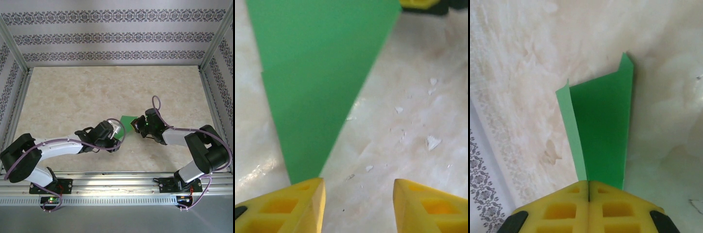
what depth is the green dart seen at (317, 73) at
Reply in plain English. Its depth is about 5.8 inches.
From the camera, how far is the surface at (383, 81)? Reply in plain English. Estimated at 6.4 inches.
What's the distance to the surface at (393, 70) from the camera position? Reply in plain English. Estimated at 6.6 inches.
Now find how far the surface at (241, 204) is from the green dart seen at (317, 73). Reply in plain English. I get 4.0 inches.
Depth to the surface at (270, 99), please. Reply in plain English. Depth: 5.4 inches.
